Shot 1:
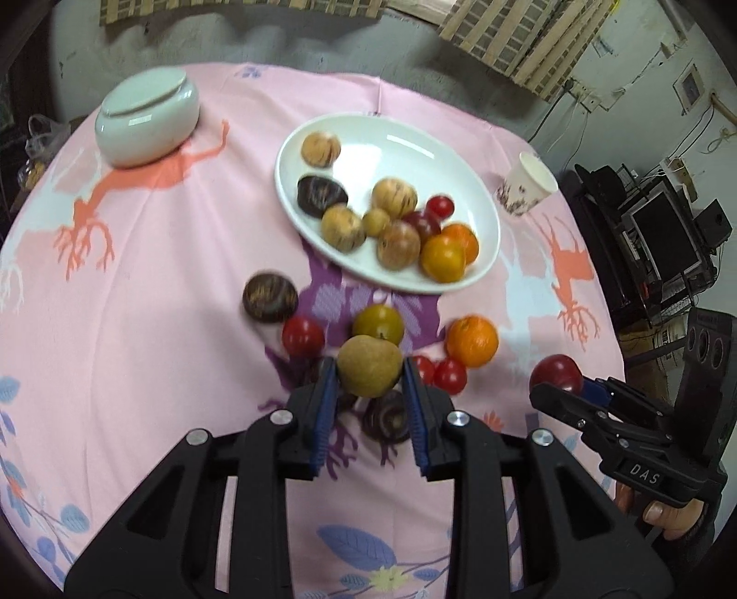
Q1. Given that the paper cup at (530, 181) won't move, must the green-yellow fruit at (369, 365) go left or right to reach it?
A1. right

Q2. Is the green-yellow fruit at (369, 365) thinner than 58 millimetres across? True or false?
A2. True

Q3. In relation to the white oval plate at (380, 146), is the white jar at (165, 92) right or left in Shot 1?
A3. left

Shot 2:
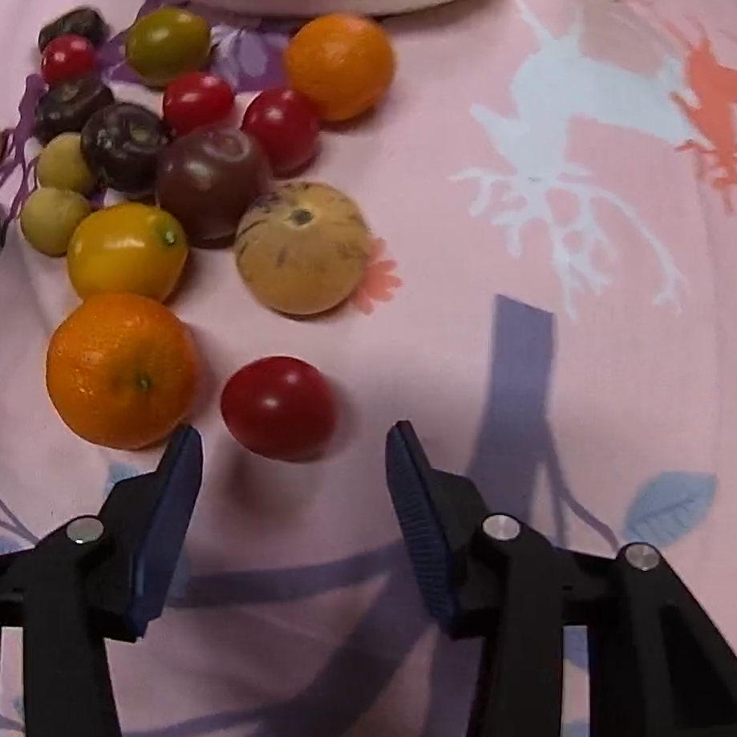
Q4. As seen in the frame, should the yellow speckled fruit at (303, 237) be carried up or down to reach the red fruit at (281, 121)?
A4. up

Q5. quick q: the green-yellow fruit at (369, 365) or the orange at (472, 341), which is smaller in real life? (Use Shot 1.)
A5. green-yellow fruit

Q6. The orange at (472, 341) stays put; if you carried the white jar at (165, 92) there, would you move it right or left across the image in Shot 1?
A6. right

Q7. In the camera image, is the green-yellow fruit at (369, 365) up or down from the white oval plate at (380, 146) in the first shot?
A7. down

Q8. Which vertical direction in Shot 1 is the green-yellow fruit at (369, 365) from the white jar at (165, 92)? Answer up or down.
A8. down

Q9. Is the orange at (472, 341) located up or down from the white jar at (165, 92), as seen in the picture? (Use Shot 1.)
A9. down

